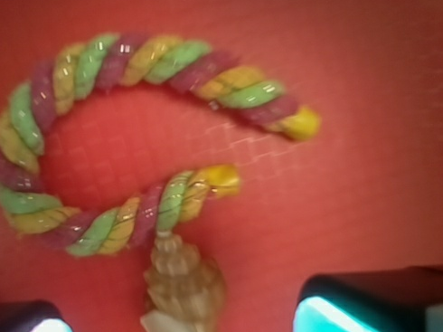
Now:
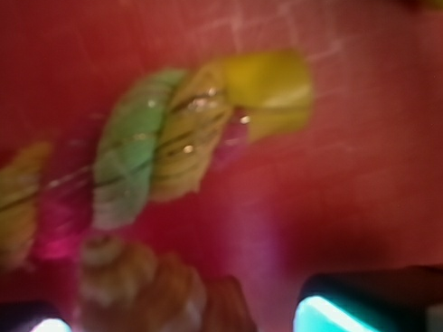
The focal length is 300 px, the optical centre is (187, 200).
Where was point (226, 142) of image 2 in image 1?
[207, 198]
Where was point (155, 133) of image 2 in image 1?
[182, 194]
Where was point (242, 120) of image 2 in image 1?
[213, 190]
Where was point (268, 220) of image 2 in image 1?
[230, 236]
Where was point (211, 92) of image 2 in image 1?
[202, 180]
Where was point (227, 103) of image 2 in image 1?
[208, 184]
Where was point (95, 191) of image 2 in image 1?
[159, 215]
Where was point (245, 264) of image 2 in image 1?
[220, 259]
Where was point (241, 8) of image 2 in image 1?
[214, 146]
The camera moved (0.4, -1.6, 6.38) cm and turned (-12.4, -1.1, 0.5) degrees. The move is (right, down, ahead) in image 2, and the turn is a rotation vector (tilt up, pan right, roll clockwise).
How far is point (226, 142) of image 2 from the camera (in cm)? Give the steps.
In image 1: (207, 198)
Lens distortion: small
Corrected for the turn = (207, 198) rotated by (12.4, 1.1, -0.5) degrees = (213, 132)
Shift in x = 213 − 226 = -13 px
Pixels from centre = 213 − 187 = 26 px
Depth = (focal length × move right − pixels from centre × move ahead) ÷ shift = (300 × 0.4 − 26 × 6.38) ÷ (-13) = (120 − 165.88) ÷ (-13) = -45.88 ÷ (-13) = 3.5 cm
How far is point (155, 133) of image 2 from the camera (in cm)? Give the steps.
In image 1: (182, 194)
Lens distortion: small
Corrected for the turn = (182, 194) rotated by (12.4, 1.1, -0.5) degrees = (187, 128)
Shift in x = 187 − 155 = 32 px
Pixels from centre = 187 − 187 = 0 px
Depth = (focal length × move right − pixels from centre × move ahead) ÷ shift = (300 × 0.4 − 0 × 6.38) ÷ 32 = (120 − 0) ÷ 32 = 120 ÷ 32 = 3.8 cm
